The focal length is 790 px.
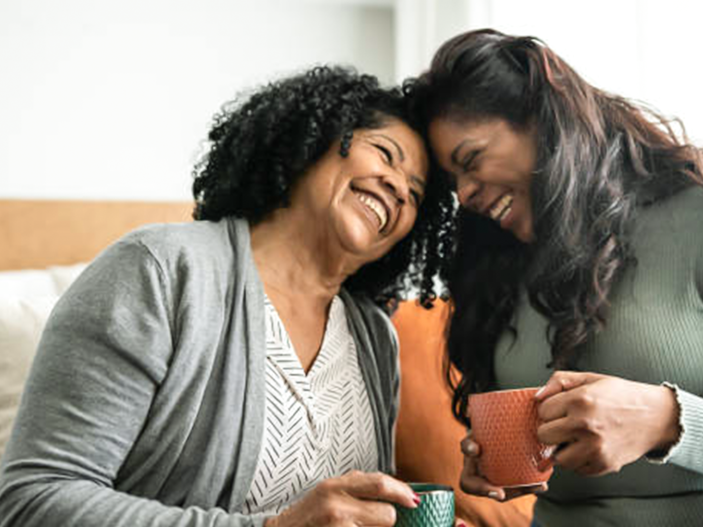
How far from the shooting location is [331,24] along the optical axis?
9.74 feet

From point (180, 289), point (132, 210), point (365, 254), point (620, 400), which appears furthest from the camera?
point (132, 210)

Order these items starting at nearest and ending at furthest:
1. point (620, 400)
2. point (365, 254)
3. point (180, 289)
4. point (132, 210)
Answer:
point (620, 400)
point (180, 289)
point (365, 254)
point (132, 210)

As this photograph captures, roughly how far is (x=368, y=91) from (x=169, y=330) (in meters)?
0.57

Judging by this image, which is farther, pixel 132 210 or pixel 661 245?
pixel 132 210

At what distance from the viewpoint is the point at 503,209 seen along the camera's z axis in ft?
4.22

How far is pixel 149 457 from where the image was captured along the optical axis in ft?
3.52

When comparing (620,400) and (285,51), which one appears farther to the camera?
(285,51)

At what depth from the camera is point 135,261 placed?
3.61ft

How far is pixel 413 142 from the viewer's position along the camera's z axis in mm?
1330

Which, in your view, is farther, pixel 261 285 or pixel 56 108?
pixel 56 108

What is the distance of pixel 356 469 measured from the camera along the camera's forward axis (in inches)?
50.6

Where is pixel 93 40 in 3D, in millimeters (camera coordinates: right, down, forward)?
(-851, -737, 2671)

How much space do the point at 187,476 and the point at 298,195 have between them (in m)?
0.49

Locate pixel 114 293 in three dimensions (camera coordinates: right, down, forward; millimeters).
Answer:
(-310, 39, 1058)

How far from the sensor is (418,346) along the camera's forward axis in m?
1.67

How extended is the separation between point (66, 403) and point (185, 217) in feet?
4.97

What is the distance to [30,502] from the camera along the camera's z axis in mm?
973

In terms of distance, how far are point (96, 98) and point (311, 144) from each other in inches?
62.9

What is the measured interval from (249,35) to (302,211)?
1728mm

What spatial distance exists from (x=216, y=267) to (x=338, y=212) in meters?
0.22

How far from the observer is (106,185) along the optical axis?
104 inches

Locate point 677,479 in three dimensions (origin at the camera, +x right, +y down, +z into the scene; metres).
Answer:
(0.45, 0.30, 1.07)
